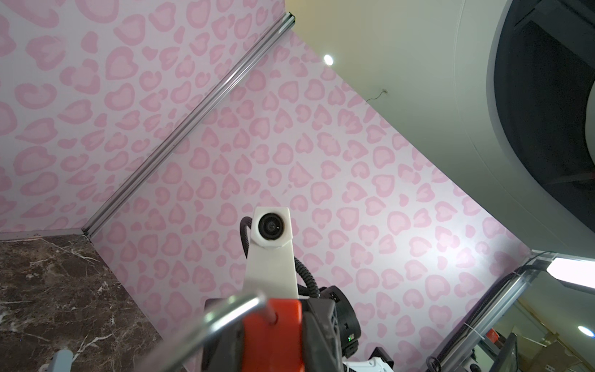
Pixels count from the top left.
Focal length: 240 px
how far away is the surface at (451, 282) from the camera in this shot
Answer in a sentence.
Seen from the camera, the surface at (451, 282) lies at a depth of 784 mm.

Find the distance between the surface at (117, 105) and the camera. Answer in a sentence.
Seen from the camera, the surface at (117, 105) lies at a depth of 532 mm.

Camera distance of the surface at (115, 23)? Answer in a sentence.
Measured from the camera, the surface at (115, 23) is 420 mm away.

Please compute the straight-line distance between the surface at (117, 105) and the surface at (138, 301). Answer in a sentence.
In the real scene, the surface at (117, 105) and the surface at (138, 301) are separated by 573 mm, point to point.

